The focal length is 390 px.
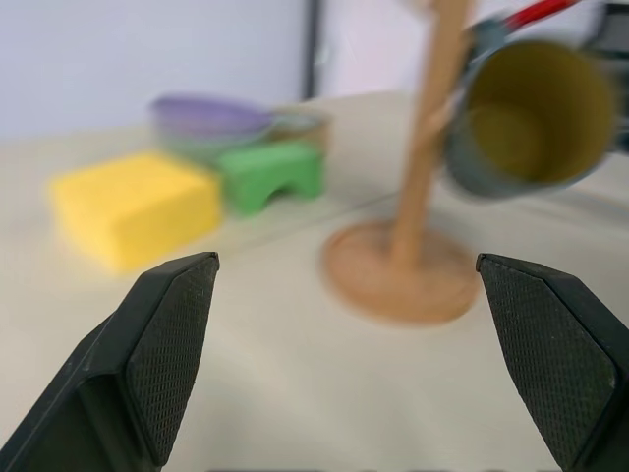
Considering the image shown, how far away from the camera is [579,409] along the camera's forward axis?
6.4 cm

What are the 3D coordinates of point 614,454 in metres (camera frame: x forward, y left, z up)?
(0.061, -0.048, -0.035)

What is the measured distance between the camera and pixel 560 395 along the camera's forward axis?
6.9 cm

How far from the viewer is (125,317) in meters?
0.066

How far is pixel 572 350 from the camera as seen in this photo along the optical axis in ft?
0.216

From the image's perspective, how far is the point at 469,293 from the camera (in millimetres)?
285

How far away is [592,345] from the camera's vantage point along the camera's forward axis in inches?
2.42

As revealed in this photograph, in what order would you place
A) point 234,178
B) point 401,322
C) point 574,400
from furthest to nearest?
point 234,178
point 401,322
point 574,400

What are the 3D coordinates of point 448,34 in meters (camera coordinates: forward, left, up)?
(0.210, -0.073, 0.110)

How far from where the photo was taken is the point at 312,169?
38.9 cm

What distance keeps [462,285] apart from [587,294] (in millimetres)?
231

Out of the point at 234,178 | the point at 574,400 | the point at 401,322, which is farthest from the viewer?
the point at 234,178

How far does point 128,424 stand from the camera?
0.061 m

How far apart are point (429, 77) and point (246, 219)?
210 millimetres

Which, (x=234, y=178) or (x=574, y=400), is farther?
(x=234, y=178)

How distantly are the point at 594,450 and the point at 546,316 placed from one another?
23 mm

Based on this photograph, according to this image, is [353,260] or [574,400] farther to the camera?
[353,260]

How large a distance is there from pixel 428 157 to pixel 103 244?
23.5 centimetres

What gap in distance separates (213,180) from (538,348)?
11.57 inches

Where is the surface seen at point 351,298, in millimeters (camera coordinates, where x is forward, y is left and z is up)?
(276, -26, -44)

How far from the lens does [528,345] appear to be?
7.9 cm

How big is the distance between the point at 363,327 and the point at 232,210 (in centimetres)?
18.0

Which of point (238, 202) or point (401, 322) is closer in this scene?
point (401, 322)
